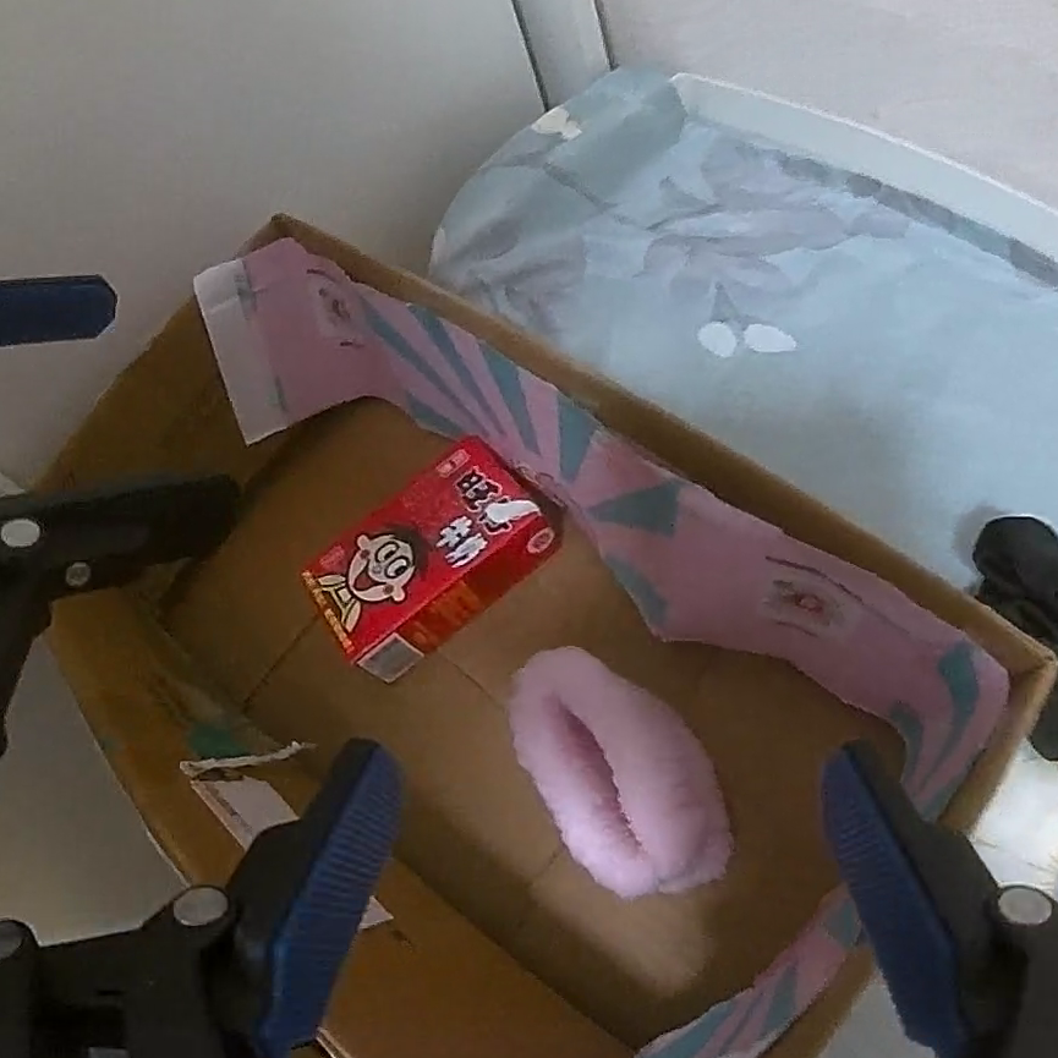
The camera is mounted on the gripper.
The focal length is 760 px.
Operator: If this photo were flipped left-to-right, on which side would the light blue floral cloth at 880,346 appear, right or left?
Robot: Left
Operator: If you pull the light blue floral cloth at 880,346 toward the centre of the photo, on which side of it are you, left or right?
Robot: Left
